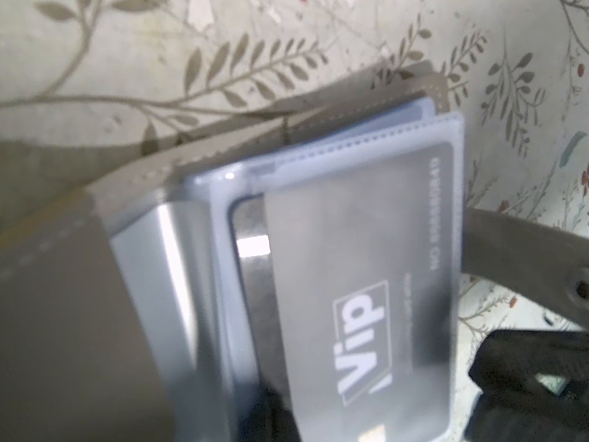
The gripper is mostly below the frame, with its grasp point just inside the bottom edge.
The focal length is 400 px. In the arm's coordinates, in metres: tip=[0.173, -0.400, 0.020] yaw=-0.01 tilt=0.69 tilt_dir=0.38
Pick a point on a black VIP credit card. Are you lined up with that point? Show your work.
Black VIP credit card: at (343, 243)
Where the gripper would land, going straight down: (249, 420)
Error right in the image ≈ 0.015 m
Error up in the image ≈ 0.044 m
Image right, in the arm's axes = (cos(yaw), sin(yaw)) = (cos(-0.01), sin(-0.01)) = (1.000, -0.010)
Image up, in the arm's axes = (-sin(yaw), cos(yaw)) = (0.010, 1.000)
Move = error right × image right + error up × image up = 0.015 × (1.000, -0.010) + 0.044 × (0.010, 1.000) = (0.015, 0.044) m
Goal = tip + move = (0.173, -0.400) + (0.015, 0.044) = (0.188, -0.356) m
Length of the move = √(0.015² + 0.044²) = 0.046 m
Lined up (within 0.02 m)? 0.046 ≥ 0.02, so no
